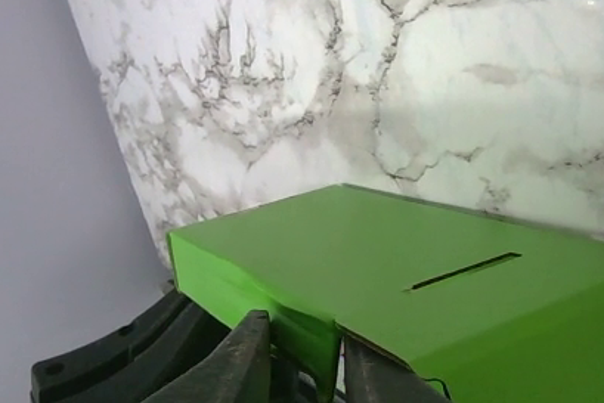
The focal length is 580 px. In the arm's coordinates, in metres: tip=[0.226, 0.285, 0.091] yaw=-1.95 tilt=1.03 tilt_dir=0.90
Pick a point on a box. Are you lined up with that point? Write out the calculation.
Box: at (446, 295)
Where the gripper would land if lowered straight down: (481, 247)
Error right in the picture ≈ 0.023 m (measured parallel to the ground, though from here the point appears left of the landing spot)
Error up in the picture ≈ 0.015 m (measured parallel to the ground, though from here the point appears below the landing spot)
Picture right, in the arm's axes = (cos(yaw), sin(yaw)) = (cos(-1.95), sin(-1.95)) = (-0.370, -0.929)
Picture up, in the arm's axes = (-sin(yaw), cos(yaw)) = (0.929, -0.370)
Move = error right × picture right + error up × picture up = 0.023 × (-0.370, -0.929) + 0.015 × (0.929, -0.370) = (0.005, -0.027) m
New position = tip + move = (0.226, 0.285) + (0.005, -0.027) = (0.231, 0.258) m
Length of the move = √(0.005² + (-0.027)²) = 0.027 m
Lined up (within 0.02 m)? 0.027 ≥ 0.02, so no
